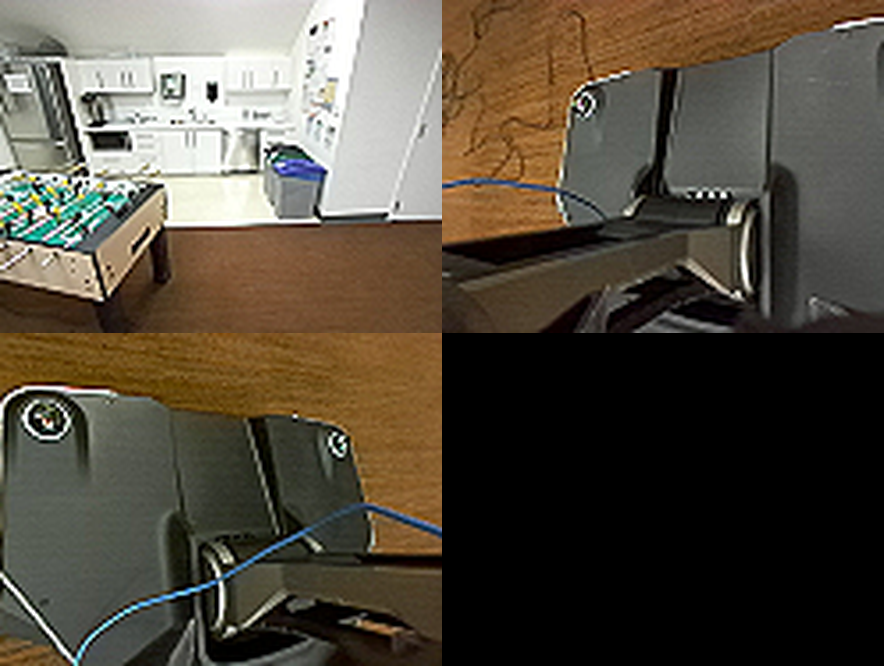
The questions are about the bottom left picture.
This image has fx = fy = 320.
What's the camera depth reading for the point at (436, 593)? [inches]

7.6

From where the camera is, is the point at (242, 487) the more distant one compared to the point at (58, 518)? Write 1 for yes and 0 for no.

1

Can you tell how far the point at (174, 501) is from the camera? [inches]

19.0

